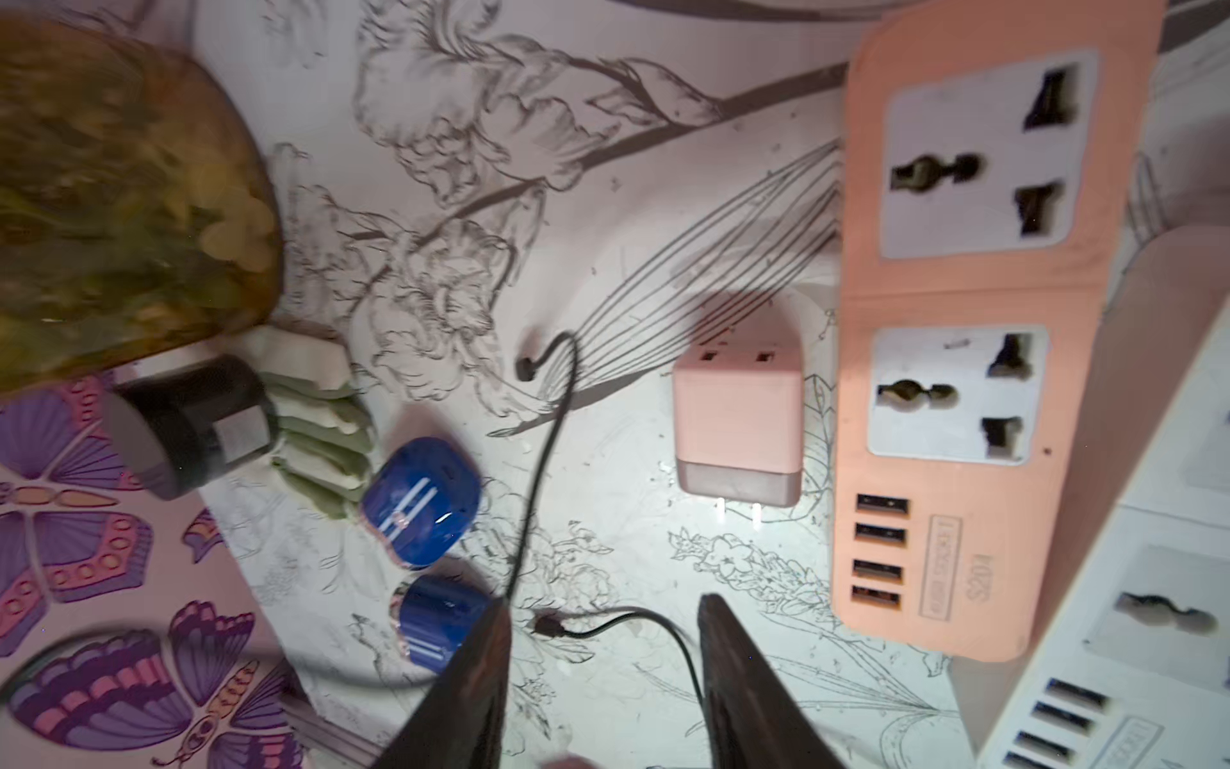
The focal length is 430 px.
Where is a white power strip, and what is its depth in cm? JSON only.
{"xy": [1116, 695], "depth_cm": 11.7}
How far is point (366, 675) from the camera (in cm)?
40.4
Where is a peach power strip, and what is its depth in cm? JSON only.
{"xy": [997, 97], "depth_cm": 8.8}
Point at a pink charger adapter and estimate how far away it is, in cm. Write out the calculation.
Position in the image: (737, 380)
Endpoints: (674, 423), (802, 423)
Size in the image = 802 - 674 = 128 px
Real size ≈ 3.9 cm
Depth = focal length · real size / size in the image = 430 · 3.9 / 128 = 13.1 cm
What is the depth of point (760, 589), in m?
0.19
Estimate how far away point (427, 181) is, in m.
0.19
